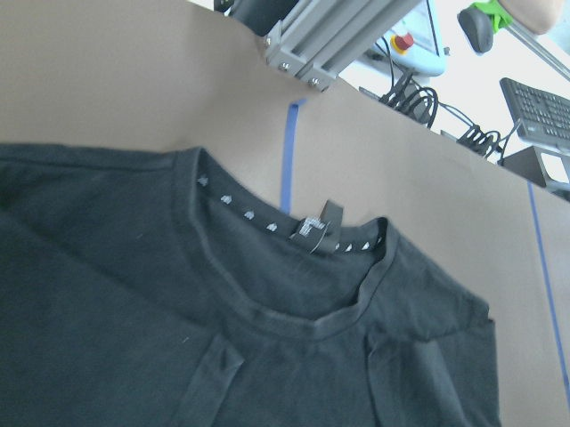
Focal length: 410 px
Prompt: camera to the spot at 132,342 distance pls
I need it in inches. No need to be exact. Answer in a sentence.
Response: It's about 9 inches away.

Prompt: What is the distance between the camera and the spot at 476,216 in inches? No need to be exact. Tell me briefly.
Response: Roughly 19 inches.

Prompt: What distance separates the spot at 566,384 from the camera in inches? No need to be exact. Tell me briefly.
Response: Around 19 inches.

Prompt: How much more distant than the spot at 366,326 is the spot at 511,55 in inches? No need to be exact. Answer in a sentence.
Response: The spot at 511,55 is farther by 25 inches.

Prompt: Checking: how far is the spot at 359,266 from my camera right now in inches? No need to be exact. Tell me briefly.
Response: Close to 14 inches.

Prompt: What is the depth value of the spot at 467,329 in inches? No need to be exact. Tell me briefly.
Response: Looks like 16 inches.

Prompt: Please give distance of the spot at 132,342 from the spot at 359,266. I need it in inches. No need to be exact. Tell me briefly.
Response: About 7 inches apart.

